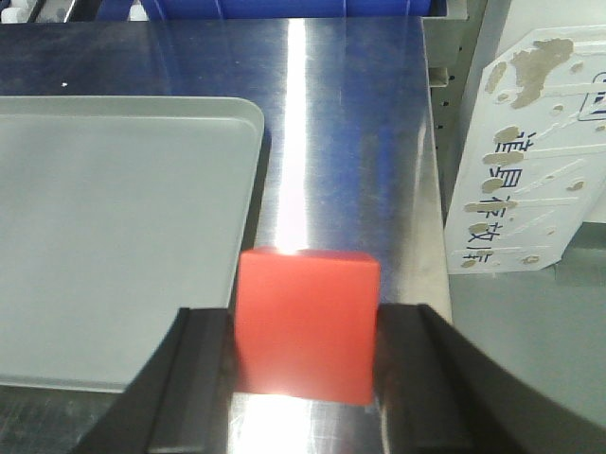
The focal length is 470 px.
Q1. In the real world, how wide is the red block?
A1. 3.1 cm or so.

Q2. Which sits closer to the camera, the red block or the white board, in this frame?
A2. The red block is nearer the lens.

